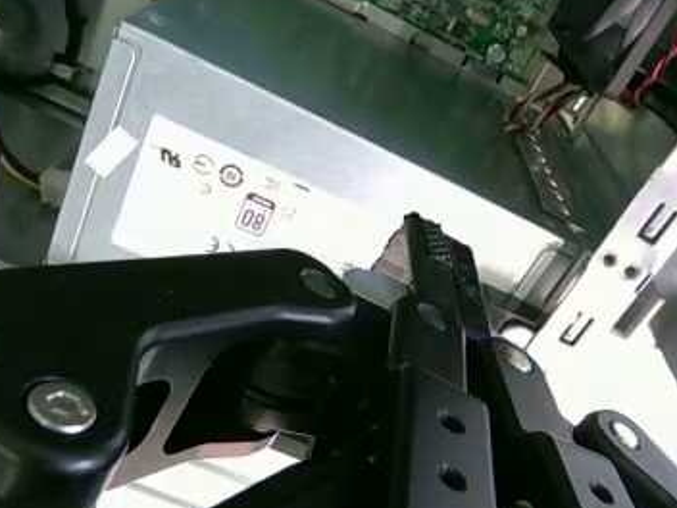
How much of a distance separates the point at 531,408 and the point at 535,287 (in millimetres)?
120

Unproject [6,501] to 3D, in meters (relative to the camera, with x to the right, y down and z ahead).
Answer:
(-0.030, 0.022, 0.068)

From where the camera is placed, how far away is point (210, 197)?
0.218 metres

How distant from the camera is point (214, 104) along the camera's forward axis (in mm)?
206

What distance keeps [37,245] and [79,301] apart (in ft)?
0.571

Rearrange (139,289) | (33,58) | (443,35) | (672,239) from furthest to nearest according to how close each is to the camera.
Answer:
(33,58) → (443,35) → (672,239) → (139,289)

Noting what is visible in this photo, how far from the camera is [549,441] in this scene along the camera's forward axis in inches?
3.76

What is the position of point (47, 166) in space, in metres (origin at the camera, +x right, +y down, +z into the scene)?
(-0.119, -0.035, 0.319)

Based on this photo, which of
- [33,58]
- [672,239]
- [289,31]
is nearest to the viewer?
[672,239]

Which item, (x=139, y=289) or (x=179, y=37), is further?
(x=179, y=37)

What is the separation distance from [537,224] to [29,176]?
192 millimetres

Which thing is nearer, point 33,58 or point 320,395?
point 320,395

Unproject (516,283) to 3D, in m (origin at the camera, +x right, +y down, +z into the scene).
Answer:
(0.052, 0.009, 0.222)

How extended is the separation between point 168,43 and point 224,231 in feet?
0.175

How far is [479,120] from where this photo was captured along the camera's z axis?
0.283 m

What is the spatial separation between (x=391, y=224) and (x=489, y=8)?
0.149 metres

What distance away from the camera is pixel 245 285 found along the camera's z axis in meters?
0.104

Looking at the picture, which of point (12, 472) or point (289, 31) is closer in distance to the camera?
point (12, 472)

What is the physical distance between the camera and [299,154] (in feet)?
0.692

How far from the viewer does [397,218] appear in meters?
0.217

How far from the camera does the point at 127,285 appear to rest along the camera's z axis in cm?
9.5

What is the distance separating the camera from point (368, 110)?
0.230 metres

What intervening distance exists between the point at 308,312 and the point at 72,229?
0.142 m
